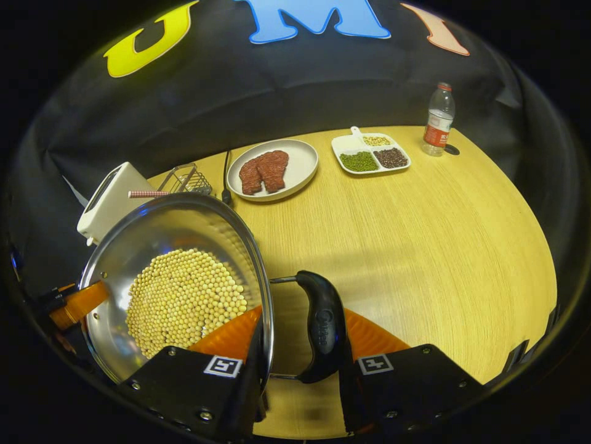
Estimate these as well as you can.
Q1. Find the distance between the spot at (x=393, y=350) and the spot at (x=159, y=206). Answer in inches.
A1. Approximately 9.9 in.

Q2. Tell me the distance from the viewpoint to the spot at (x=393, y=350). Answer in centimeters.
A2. That's 6.8 cm.

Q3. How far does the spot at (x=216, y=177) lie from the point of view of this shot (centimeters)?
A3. Depth: 46.5 cm.

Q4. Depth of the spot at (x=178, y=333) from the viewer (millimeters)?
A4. Depth: 148 mm.

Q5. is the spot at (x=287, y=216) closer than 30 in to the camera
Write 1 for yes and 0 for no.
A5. 1

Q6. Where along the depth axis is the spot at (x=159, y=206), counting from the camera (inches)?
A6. That's 7.3 in.

